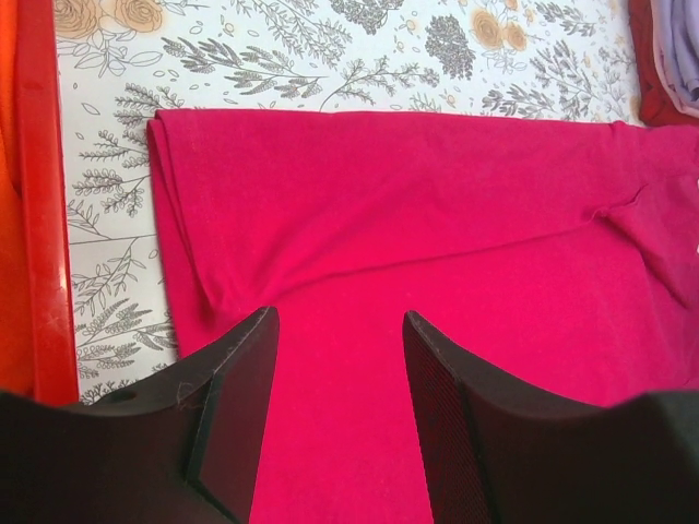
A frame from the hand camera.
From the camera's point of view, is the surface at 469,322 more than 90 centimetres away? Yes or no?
No
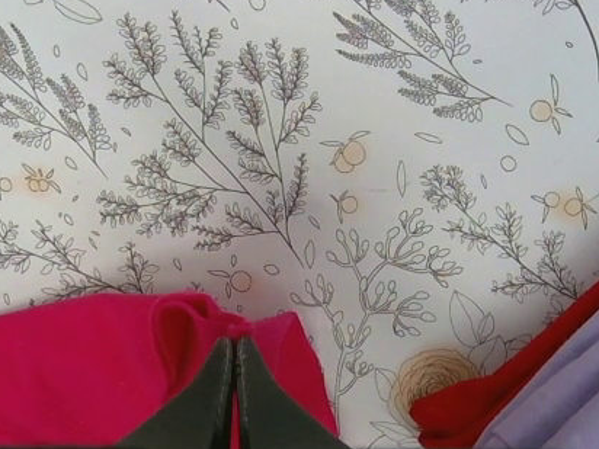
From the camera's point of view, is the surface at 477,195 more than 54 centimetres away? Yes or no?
No
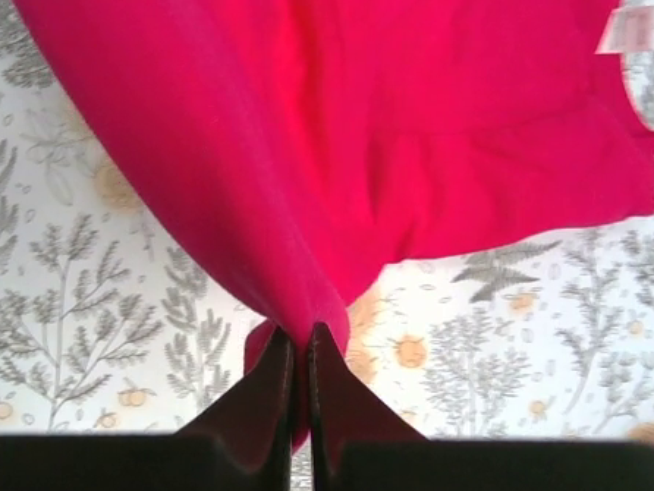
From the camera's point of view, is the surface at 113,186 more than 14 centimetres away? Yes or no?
Yes
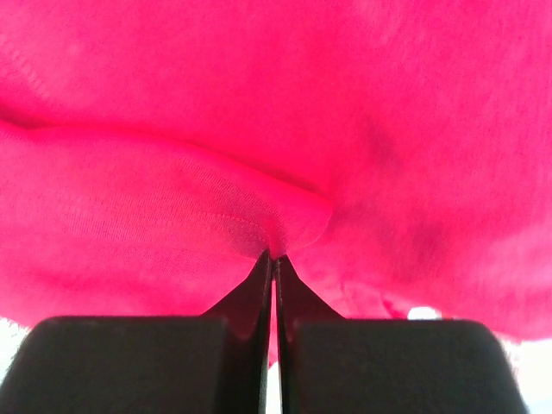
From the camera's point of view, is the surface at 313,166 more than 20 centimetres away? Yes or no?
No
